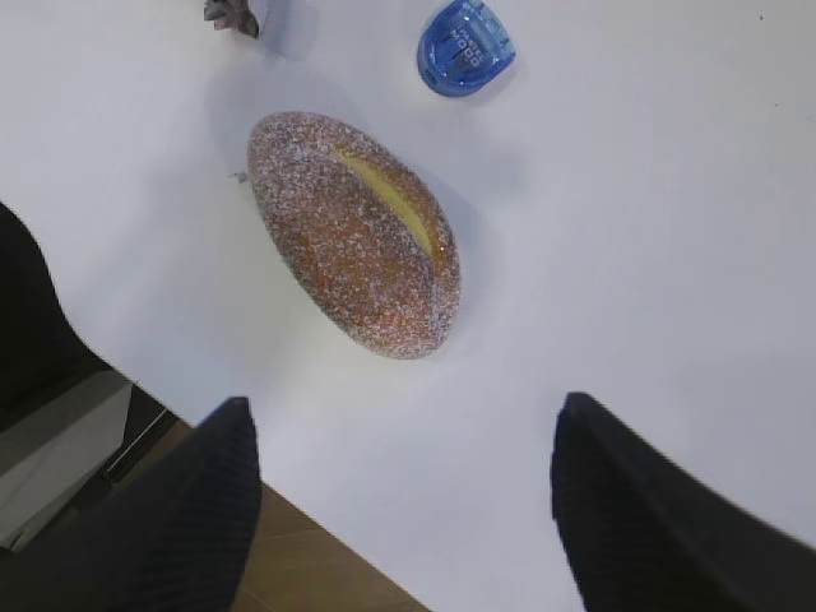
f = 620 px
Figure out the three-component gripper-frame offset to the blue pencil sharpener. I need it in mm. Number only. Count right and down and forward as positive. [+31, -54, +190]
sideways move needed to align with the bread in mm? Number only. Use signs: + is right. -14
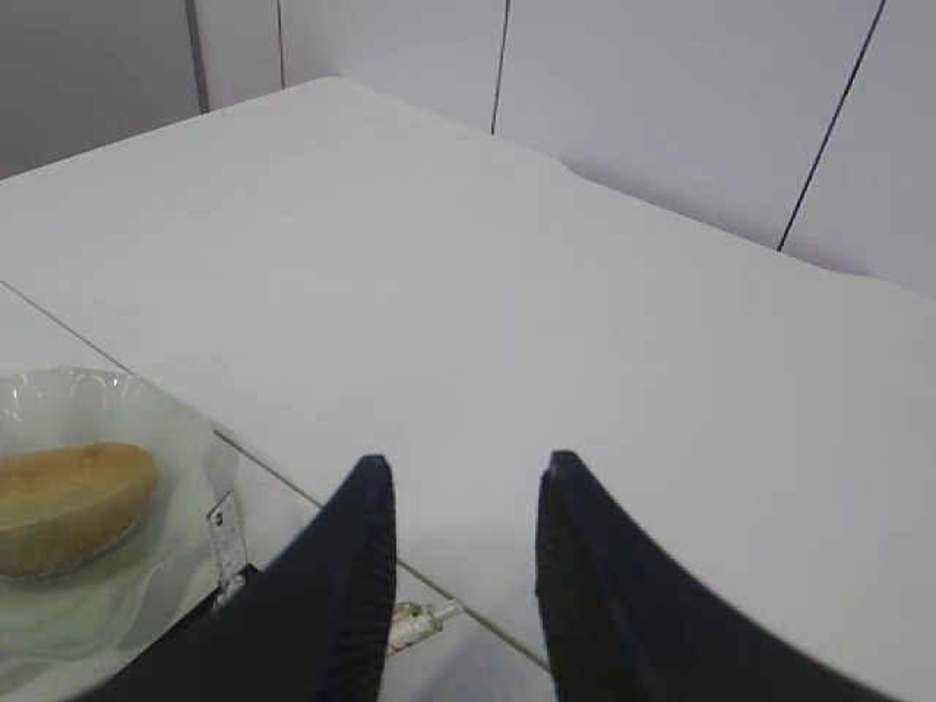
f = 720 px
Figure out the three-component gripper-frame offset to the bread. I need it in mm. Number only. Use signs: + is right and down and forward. [-213, +180, +228]
